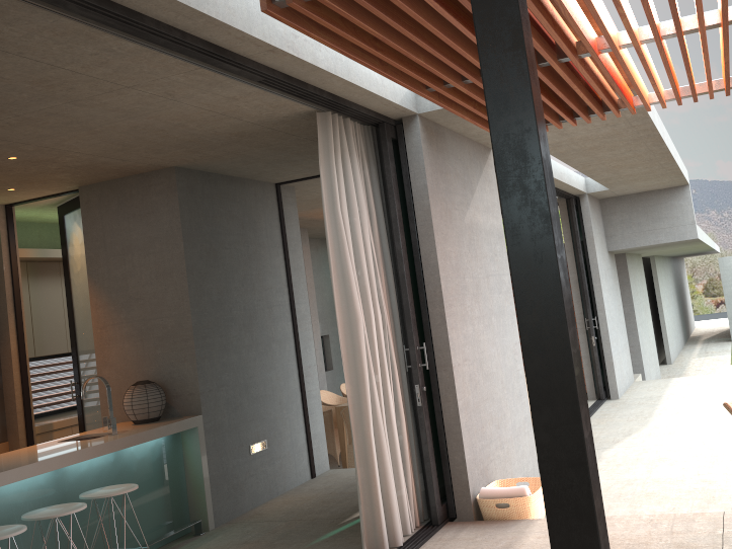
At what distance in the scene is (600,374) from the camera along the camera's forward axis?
14.1 m

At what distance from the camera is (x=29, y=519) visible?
529 cm

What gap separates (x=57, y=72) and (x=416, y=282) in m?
3.15

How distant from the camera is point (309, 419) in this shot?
29.7 ft

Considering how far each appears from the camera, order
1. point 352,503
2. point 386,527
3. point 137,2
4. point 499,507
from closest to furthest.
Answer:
point 137,2
point 386,527
point 499,507
point 352,503

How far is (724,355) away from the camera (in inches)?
989

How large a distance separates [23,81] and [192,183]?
3.08 m

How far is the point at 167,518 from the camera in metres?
7.02

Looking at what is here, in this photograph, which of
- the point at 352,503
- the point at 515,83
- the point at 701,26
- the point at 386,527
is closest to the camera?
the point at 515,83

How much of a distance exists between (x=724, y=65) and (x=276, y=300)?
478 centimetres

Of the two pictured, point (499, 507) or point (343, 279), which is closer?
point (343, 279)

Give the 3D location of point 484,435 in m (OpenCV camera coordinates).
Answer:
(0.92, 1.24, 7.01)

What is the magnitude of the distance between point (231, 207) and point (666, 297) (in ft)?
68.2

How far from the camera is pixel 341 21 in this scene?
382 centimetres

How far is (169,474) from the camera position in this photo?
23.3 ft

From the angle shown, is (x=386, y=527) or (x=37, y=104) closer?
(x=37, y=104)

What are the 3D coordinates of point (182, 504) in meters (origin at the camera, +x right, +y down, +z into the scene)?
(-1.45, 1.82, 7.22)

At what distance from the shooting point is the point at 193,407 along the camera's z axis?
7.36 meters

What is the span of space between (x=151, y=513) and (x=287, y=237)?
10.6 feet

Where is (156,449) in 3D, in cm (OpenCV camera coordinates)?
(-161, 134, 699)

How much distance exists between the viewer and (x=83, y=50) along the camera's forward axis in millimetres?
4200

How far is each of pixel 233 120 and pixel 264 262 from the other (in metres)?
2.76

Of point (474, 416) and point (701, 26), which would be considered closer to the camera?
point (701, 26)
